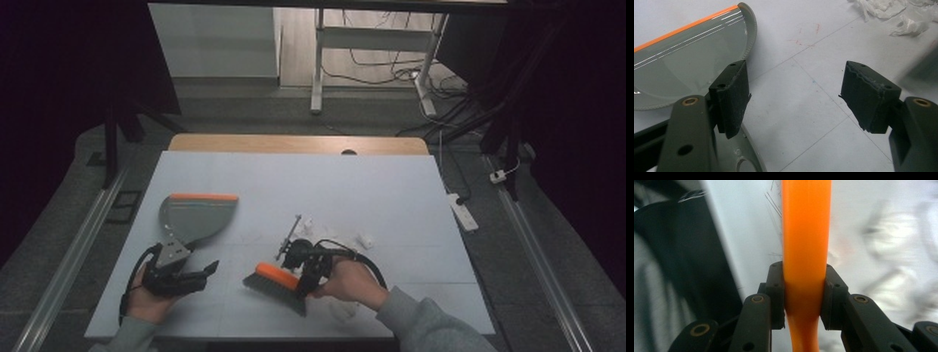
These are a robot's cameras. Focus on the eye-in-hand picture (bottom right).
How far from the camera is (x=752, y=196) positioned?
0.498 ft

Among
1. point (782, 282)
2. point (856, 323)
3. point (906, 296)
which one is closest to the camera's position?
point (856, 323)

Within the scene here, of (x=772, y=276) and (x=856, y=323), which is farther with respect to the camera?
(x=772, y=276)

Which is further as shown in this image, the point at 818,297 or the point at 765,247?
the point at 765,247

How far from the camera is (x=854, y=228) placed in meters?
0.13

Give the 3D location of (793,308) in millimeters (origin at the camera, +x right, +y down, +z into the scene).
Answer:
(4, 23, 86)

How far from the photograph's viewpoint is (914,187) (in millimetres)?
122

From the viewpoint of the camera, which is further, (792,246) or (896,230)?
(896,230)

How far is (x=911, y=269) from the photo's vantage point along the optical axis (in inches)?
4.95

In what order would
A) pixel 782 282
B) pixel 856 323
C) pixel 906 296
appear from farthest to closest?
pixel 906 296, pixel 782 282, pixel 856 323

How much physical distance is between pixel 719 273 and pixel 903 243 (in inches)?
7.18

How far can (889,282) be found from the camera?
0.13 meters

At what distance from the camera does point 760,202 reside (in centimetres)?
15.1

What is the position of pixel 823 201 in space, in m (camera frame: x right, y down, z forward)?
(0.017, -0.029, 0.071)

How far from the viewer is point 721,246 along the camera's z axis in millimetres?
177

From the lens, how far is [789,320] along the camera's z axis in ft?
0.30

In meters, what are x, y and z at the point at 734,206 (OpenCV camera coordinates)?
(-0.052, -0.060, 0.157)

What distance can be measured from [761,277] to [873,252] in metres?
0.10

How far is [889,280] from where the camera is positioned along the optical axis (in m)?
0.13

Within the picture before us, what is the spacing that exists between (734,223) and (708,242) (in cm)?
4.6

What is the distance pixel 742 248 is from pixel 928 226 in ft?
0.53

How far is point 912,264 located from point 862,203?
0.06 meters

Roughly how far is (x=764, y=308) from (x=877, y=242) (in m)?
0.11
